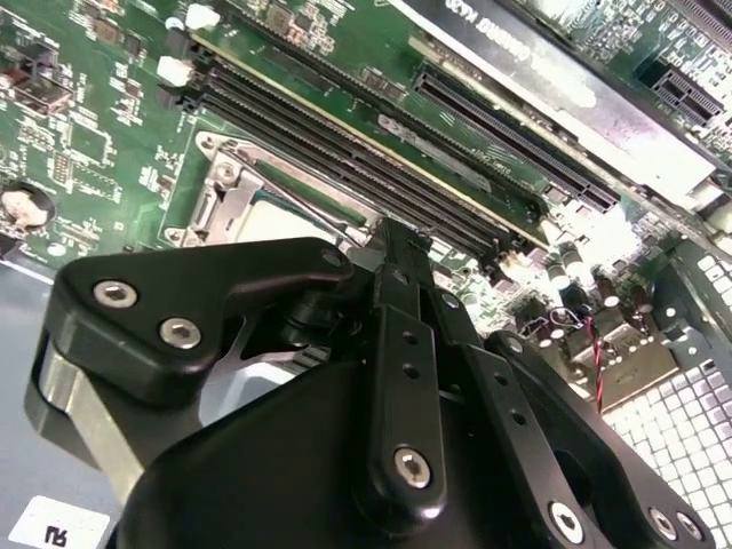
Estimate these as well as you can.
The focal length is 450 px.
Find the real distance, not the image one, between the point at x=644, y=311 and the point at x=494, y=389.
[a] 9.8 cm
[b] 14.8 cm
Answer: b
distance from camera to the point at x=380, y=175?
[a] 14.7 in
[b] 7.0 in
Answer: b
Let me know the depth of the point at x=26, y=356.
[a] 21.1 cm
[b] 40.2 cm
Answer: a
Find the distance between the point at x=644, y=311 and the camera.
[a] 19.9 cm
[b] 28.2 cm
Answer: a
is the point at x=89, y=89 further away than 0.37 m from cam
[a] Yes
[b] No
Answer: b
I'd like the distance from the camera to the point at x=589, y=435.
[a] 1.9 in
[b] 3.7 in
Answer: b
